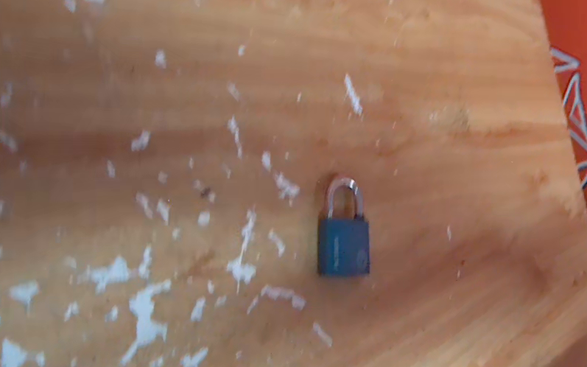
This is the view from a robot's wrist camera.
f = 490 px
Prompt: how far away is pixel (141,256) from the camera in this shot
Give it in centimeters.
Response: Along the camera's viewing axis, pixel (141,256) is 27.5 centimeters out.

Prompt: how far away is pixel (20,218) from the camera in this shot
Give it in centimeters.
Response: Along the camera's viewing axis, pixel (20,218) is 25.1 centimeters out.

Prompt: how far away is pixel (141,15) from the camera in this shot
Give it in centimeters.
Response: Along the camera's viewing axis, pixel (141,15) is 29.1 centimeters out.

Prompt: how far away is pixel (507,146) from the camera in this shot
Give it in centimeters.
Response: Along the camera's viewing axis, pixel (507,146) is 48.8 centimeters out.

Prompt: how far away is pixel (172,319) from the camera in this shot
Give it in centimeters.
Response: Along the camera's viewing axis, pixel (172,319) is 27.9 centimeters out.

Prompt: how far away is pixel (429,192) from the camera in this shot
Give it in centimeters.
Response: Along the camera's viewing axis, pixel (429,192) is 40.5 centimeters out.

